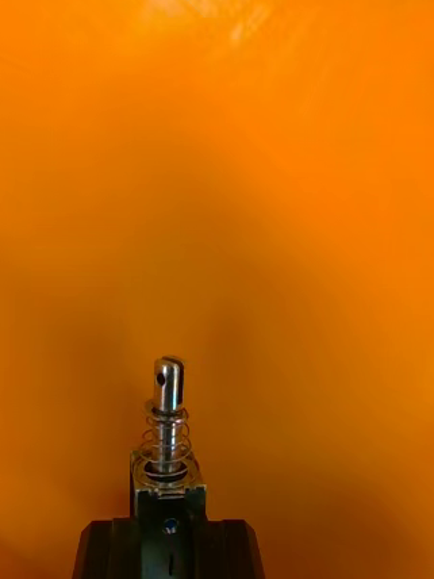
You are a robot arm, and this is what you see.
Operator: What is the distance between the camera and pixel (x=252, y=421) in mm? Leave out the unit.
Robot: 118
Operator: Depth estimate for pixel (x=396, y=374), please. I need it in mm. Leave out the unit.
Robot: 118
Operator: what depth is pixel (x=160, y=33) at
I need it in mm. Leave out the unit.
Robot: 92
